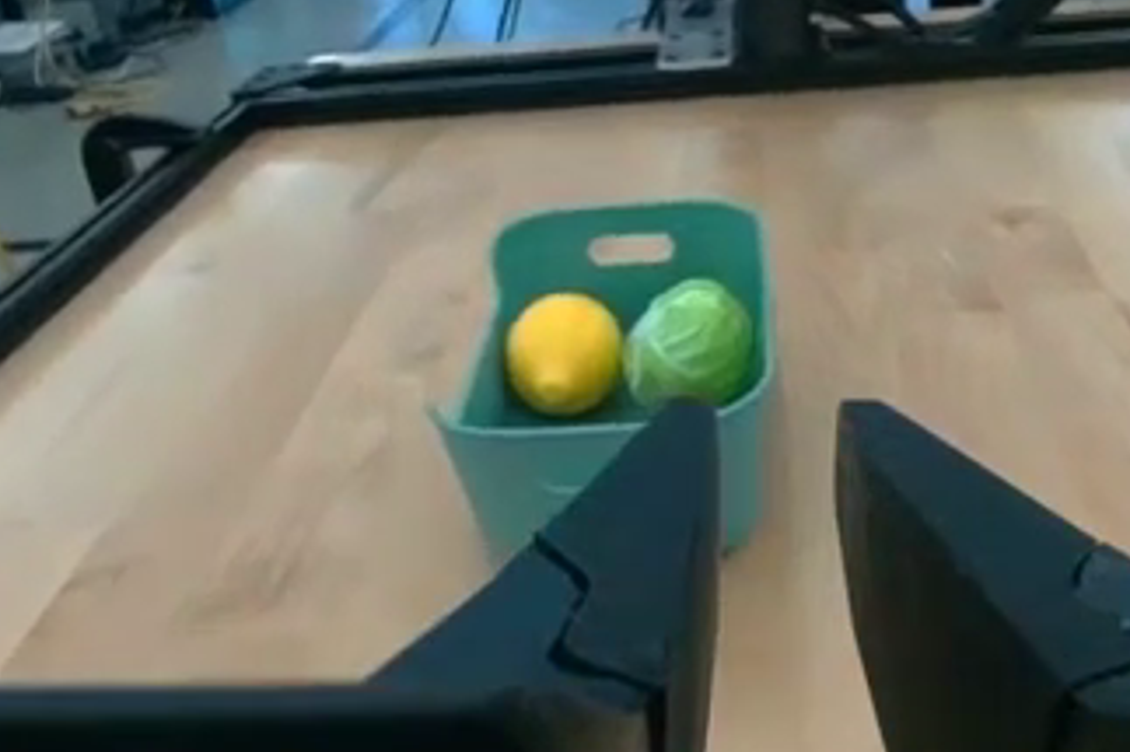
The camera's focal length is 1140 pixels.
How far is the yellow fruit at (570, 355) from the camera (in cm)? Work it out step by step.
Actual span ~ 4.0 cm
Opposite edges: (505, 355), (620, 355)
Span in pixels = 620 - 505 = 115 px
Distance from the camera = focal length * actual span / span in pixels = 1140 * 4.0 / 115 = 39.7 cm
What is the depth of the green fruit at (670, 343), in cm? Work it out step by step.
Actual span ~ 4.6 cm
Opposite edges: (623, 346), (755, 340)
Span in pixels = sqrt((755 - 623)**2 + (346 - 340)**2) = 132 px
Distance from the camera = focal length * actual span / span in pixels = 1140 * 4.6 / 132 = 39.7 cm
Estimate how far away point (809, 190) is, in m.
0.595
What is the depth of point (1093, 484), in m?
0.364
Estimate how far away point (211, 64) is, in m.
3.711
